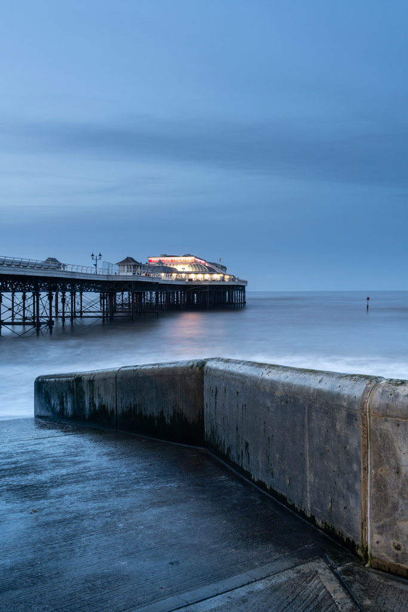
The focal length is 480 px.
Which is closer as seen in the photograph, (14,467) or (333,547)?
(333,547)

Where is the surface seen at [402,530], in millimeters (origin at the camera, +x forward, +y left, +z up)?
(2428, -1011, -1140)

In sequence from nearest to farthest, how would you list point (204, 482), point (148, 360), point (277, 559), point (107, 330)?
1. point (277, 559)
2. point (204, 482)
3. point (148, 360)
4. point (107, 330)

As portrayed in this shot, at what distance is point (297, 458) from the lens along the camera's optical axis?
10.3 ft

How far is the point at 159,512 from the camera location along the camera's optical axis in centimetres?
319

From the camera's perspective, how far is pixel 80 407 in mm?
5809

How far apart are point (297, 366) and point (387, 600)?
20.7 metres

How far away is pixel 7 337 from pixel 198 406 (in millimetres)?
32994

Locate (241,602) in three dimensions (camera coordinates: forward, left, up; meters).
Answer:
(2.25, -0.18, -1.39)

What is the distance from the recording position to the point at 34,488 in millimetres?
3631

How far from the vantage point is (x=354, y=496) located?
8.75 feet

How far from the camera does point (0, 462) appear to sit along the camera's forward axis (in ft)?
13.9

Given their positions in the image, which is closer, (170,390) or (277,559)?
(277,559)

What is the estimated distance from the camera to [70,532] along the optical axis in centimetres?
294

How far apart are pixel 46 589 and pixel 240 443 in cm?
185

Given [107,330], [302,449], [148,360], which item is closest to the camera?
[302,449]

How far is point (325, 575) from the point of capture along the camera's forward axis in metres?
2.45

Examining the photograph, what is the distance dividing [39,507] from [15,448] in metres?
1.59

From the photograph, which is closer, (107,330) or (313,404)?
(313,404)

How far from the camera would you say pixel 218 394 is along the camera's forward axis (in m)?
4.20

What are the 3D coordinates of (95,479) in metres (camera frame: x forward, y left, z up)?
(3.79, 0.86, -1.38)

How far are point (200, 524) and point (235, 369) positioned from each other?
132cm

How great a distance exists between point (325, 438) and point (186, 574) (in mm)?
1090
